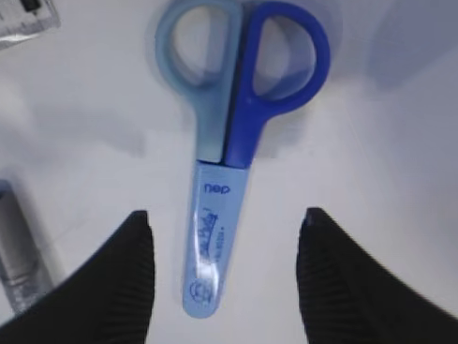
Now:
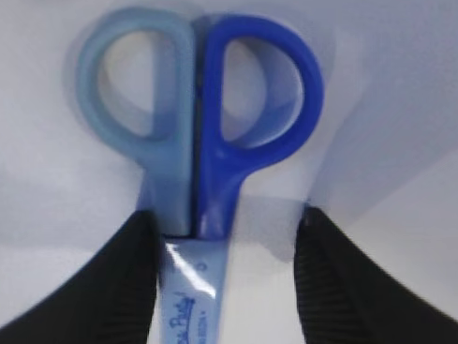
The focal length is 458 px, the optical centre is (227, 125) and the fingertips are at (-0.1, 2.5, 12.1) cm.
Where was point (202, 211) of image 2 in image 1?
[232, 144]
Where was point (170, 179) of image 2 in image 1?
[211, 118]
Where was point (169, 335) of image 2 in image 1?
[196, 242]
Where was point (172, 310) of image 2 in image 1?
[200, 222]
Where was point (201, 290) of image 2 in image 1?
[223, 208]
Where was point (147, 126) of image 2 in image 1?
[199, 78]
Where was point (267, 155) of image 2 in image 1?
[284, 105]
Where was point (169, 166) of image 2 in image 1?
[212, 108]
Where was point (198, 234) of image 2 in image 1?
[226, 162]
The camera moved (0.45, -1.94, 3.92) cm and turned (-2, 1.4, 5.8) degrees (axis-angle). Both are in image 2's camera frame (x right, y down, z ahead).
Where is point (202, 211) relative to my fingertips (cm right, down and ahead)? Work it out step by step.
In image 1: (232, 144)
Lens distortion: small
Corrected for the turn = (232, 144) rotated by (2, -1.4, -5.8) degrees = (222, 128)
Shift in y = 128 − 211 = -83 px
Pixels from centre = 128 − 125 = 3 px
Depth = (focal length × move down − pixels from centre × move ahead) ÷ shift = (458 × (-1.94) − 3 × 3.92) ÷ (-83) = (-888.52 − 11.76) ÷ (-83) = -900.28 ÷ (-83) = 10.8 cm
Right of the camera = (x − centre x) × depth ÷ focal length = (202 − 227) × 10.8 ÷ 458 = -0.6 cm
Down from the camera = (y − centre y) × depth ÷ focal length = (211 − 125) × 10.8 ÷ 458 = 2.0 cm
From the fingertips = (right, down, depth) − fingertips = (-0.6, 2.0, 10.8) − (-0.1, 2.5, 12.1) = (-0.5, -0.5, -1.3) cm
Between the fingers? yes
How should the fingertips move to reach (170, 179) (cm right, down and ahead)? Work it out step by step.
In image 1: (211, 118)
Lens distortion: small
Corrected for the turn = (211, 118) rotated by (2, -1.4, -5.8) degrees = (198, 104)
Shift in y = 104 − 179 = -75 px
Pixels from centre = 104 − 125 = -21 px
Depth = (focal length × move down − pixels from centre × move ahead) ÷ shift = (458 × (-1.94) − (-21) × 3.92) ÷ (-75) = (-888.52 − (-82.32)) ÷ (-75) = -806.2 ÷ (-75) = 10.7 cm
Right of the camera = (x − centre x) × depth ÷ focal length = (170 − 227) × 10.7 ÷ 458 = -1.3 cm
Down from the camera = (y − centre y) × depth ÷ focal length = (179 − 125) × 10.7 ÷ 458 = 1.3 cm
From the fingertips = (right, down, depth) − fingertips = (-1.3, 1.3, 10.7) − (-0.1, 2.5, 12.1) = (-1.2, -1.2, -1.4) cm
Between the fingers? maybe
